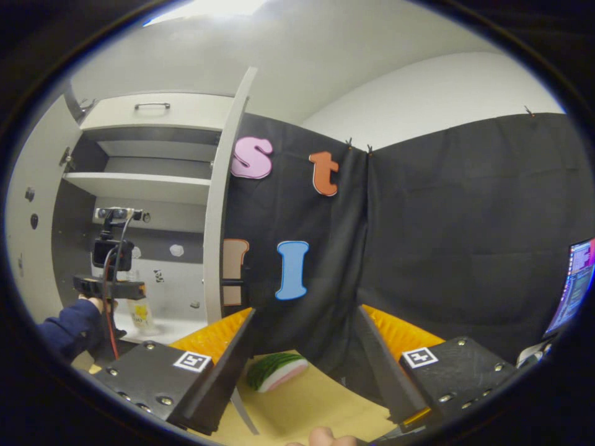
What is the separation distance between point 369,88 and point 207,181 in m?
1.716

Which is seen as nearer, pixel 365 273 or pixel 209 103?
pixel 209 103

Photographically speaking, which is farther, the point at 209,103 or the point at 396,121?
the point at 396,121

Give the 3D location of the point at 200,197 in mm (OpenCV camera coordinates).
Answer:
(-280, -83, 523)

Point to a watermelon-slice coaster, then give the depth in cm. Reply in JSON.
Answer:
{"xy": [277, 370], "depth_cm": 51.8}

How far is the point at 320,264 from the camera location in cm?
89.3

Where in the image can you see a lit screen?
(576,282)

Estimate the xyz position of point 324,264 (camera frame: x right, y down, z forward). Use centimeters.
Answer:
(12.4, 22.0, 89.6)

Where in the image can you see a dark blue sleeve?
[70,331]

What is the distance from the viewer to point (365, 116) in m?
1.264

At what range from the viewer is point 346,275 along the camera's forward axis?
92.9 cm

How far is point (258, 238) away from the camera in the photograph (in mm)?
786

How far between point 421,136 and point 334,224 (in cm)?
71.9

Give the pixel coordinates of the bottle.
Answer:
[141, 313]

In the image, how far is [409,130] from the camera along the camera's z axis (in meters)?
0.935

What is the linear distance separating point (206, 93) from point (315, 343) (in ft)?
4.068

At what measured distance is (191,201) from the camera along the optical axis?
0.569m

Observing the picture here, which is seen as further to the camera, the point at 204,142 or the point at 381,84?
the point at 381,84

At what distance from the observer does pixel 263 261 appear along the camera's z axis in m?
0.783

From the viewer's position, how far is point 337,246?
921 millimetres

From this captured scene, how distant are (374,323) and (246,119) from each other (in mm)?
1030

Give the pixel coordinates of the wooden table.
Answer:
(303,409)
